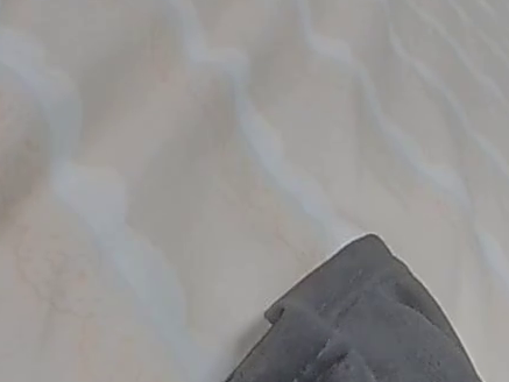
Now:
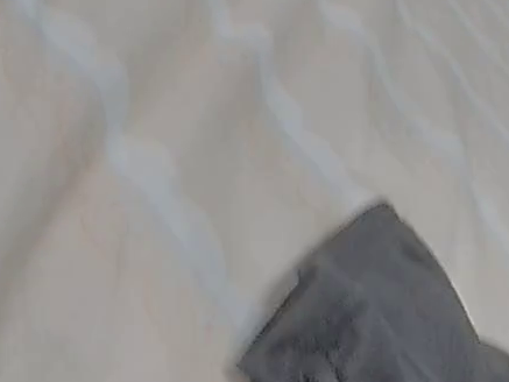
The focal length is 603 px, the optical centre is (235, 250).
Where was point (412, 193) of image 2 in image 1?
[407, 232]
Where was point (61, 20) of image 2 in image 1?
[10, 37]
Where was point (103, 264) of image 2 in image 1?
[33, 304]
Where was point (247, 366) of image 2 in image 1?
out of view
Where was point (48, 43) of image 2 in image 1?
out of view
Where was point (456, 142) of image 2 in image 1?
[455, 178]
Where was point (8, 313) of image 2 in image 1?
out of view
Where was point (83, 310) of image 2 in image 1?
[4, 357]
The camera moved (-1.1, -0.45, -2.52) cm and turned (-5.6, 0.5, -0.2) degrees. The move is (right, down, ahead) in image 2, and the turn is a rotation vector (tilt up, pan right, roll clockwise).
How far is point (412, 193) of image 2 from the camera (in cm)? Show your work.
Match in image 1: (407, 232)
Lens distortion: small
Corrected for the turn = (407, 232) rotated by (5.6, -0.5, 0.2) degrees = (403, 173)
Shift in y = 173 - 193 = -20 px
Pixels from centre = 173 - 250 = -77 px
Depth = (focal length * move down - pixels from centre * move ahead) / shift = (603 * (-0.45) - (-77) * (-2.52)) / (-20) = (-271.35 - 194.04) / (-20) = -465.39 / (-20) = 23.3 cm
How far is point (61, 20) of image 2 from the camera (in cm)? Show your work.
Match in image 1: (10, 37)
Lens distortion: too large to triangulate
Depth: about 18.4 cm
